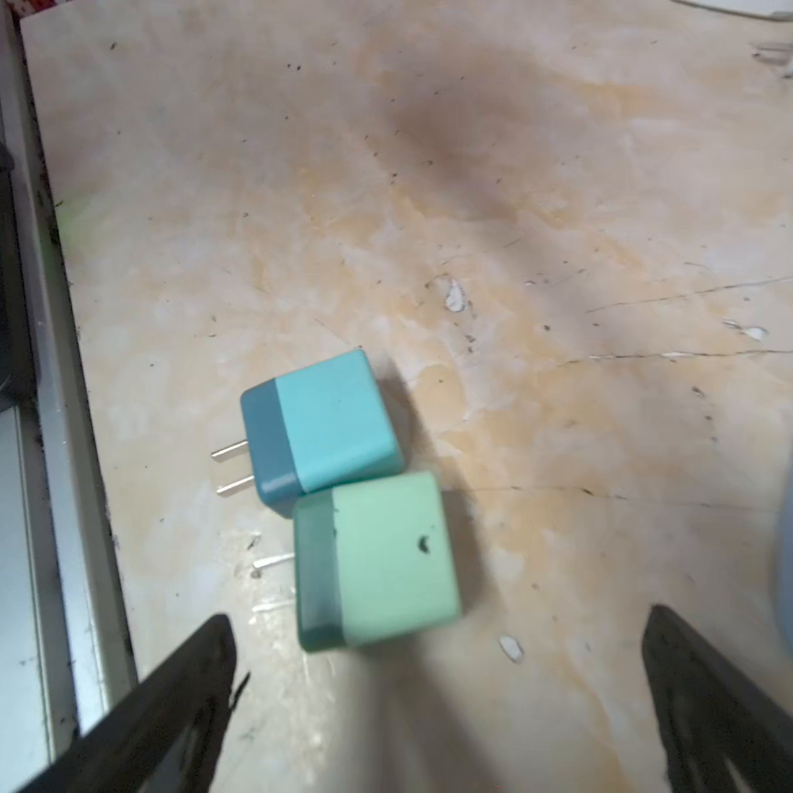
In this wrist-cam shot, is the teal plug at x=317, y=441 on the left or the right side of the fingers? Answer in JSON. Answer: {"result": "left"}
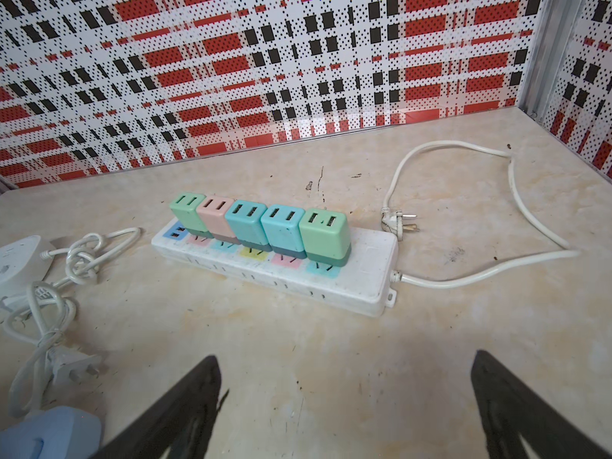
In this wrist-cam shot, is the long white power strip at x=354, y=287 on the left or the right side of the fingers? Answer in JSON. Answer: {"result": "right"}
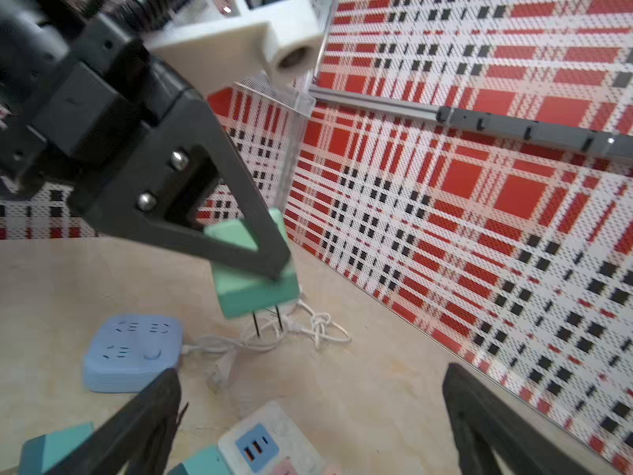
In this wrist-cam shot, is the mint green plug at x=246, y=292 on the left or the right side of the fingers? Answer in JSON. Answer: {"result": "left"}
